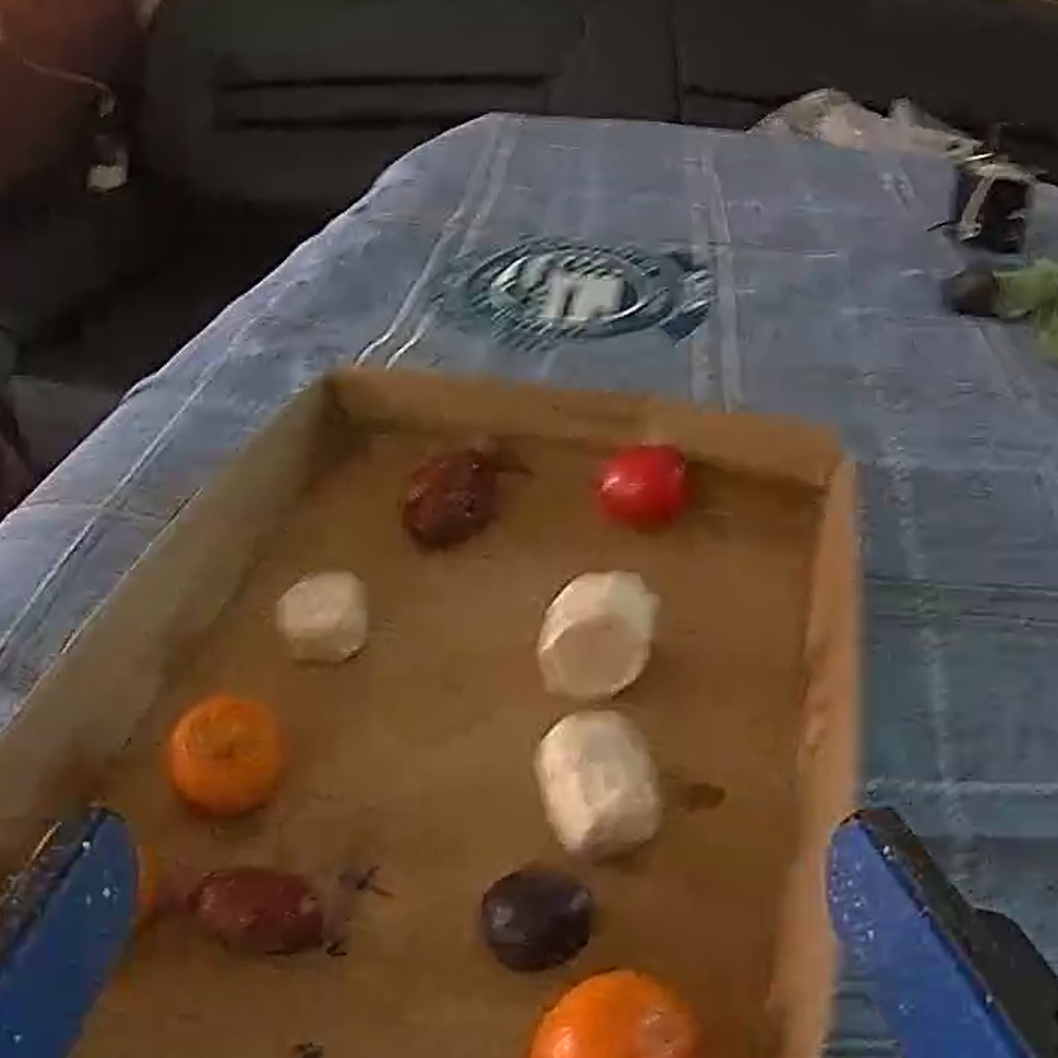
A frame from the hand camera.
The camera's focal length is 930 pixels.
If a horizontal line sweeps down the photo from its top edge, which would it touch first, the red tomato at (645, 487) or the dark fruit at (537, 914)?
The red tomato.
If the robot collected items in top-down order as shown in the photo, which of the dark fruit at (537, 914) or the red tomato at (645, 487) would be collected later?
The dark fruit.
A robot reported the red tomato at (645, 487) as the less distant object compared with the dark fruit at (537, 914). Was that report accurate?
No.
